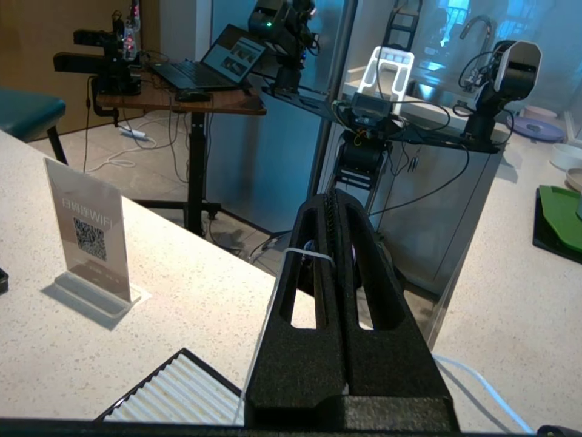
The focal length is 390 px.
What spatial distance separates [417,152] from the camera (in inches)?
52.59

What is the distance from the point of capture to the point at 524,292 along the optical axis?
1.868 feet

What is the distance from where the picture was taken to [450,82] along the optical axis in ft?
5.344

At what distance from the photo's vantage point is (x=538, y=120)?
131.4cm

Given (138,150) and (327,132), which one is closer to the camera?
(327,132)

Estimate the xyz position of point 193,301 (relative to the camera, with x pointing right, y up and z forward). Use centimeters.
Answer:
(-11.7, -10.0, 46.8)

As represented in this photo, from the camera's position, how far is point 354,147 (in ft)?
3.942

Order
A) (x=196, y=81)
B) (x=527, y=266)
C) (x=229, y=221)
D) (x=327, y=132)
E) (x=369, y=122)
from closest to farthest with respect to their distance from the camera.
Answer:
(x=527, y=266), (x=369, y=122), (x=196, y=81), (x=327, y=132), (x=229, y=221)

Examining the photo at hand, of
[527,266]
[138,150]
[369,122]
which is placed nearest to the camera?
[527,266]

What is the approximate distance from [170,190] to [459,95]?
4.869 ft

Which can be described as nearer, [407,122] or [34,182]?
[34,182]

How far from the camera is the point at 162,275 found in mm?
499

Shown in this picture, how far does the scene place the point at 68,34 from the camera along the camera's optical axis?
228.1 centimetres

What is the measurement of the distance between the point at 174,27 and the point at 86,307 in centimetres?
295.9

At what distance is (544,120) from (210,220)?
1.434 meters

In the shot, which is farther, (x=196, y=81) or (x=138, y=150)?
(x=138, y=150)

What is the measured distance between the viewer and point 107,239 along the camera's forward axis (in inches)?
16.09

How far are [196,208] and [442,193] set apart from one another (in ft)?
3.105

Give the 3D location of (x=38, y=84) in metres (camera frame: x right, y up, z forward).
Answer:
(-1.459, 0.777, 2.261)

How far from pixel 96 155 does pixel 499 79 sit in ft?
7.185

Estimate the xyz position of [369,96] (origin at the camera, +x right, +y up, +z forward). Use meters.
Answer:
(0.217, 0.337, 1.067)

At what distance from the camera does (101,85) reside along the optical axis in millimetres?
1152

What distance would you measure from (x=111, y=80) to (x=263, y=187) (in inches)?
30.14
